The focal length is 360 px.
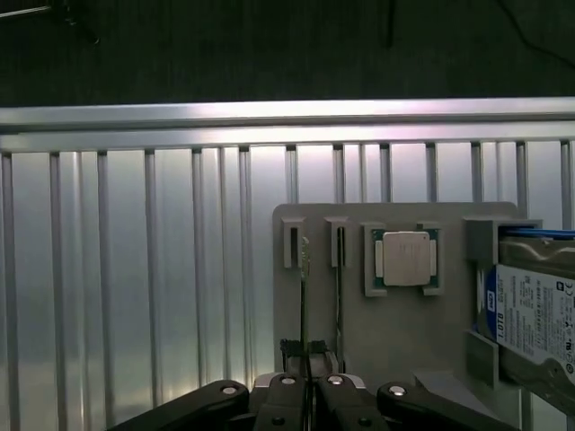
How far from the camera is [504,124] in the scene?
0.305 metres

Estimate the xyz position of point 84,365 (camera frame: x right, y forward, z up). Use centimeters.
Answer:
(-17.0, 29.5, -12.4)

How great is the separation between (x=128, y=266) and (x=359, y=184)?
0.207 metres

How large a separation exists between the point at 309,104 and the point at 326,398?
25.1 cm

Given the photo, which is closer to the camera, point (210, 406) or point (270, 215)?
point (210, 406)

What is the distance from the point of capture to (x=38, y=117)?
29.1 centimetres

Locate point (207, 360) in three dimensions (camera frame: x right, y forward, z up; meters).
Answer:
(-0.066, 0.297, -0.119)

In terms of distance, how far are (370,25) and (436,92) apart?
0.310 m

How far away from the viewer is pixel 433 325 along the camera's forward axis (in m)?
0.293

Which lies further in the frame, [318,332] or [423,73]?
[423,73]

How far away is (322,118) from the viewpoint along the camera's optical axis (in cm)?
30.1

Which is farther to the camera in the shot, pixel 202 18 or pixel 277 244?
pixel 202 18

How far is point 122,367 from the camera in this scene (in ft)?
0.970

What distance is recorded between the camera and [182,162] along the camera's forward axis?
298 millimetres

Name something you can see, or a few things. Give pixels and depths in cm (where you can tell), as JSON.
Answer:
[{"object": "ram", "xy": [305, 296]}, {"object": "grey holder", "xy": [395, 346], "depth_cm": 29.3}, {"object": "hard drive", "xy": [539, 310], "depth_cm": 22.0}, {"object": "square processor chip", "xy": [406, 259], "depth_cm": 27.9}]

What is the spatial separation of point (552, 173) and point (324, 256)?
21.3cm

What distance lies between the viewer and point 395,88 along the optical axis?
3.780ft

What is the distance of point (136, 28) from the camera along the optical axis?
3.720 ft
